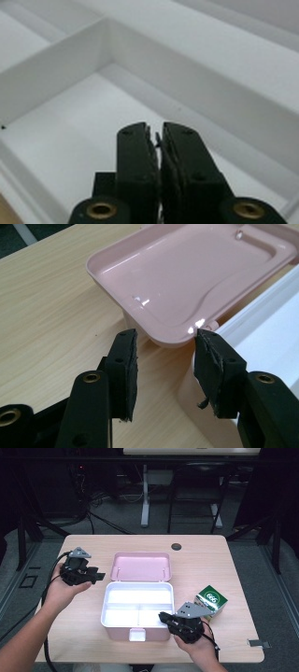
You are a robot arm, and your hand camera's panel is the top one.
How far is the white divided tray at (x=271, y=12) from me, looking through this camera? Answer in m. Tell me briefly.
Along the camera's viewing axis, the white divided tray at (x=271, y=12) is 0.185 m out.
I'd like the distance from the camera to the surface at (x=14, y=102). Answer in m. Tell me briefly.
The surface at (x=14, y=102) appears at a camera distance of 0.147 m.
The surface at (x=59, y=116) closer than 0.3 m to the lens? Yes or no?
Yes.
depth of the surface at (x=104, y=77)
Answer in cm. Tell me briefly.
From the viewpoint of this photo, the surface at (x=104, y=77) is 16.7 cm away.
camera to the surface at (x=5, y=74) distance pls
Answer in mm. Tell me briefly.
Along the camera's viewing axis, the surface at (x=5, y=74) is 139 mm out.
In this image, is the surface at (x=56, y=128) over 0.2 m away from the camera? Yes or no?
No.
